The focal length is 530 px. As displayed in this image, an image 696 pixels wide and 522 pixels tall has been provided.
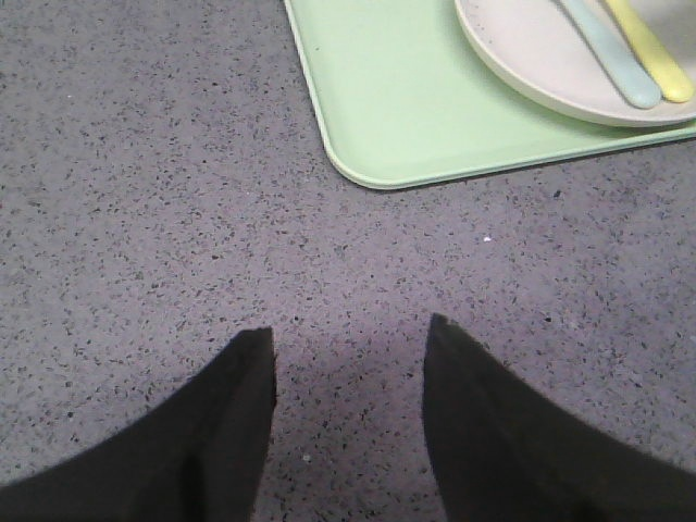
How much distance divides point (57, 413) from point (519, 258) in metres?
0.23

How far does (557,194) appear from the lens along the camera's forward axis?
307 mm

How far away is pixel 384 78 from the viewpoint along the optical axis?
33.9 cm

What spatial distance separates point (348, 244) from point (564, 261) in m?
0.12

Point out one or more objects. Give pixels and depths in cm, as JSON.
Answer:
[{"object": "tray", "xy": [402, 119], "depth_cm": 32.4}]

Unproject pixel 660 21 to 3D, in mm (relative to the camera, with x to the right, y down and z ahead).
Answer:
(219, -152, 377)

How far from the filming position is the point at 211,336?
0.25 meters

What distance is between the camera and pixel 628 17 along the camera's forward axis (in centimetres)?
37.0

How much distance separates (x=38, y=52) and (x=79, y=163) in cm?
9.3

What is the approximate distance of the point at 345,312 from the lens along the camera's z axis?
26.4cm

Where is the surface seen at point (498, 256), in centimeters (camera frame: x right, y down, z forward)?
(8.0, 1.0, 28.5)

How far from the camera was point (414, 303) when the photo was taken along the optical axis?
269mm

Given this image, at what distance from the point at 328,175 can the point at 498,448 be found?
23.7cm

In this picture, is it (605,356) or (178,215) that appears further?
(178,215)

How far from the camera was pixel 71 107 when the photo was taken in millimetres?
313

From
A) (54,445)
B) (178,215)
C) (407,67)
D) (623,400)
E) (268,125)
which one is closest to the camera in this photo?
(54,445)

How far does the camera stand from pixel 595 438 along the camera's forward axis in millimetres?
72
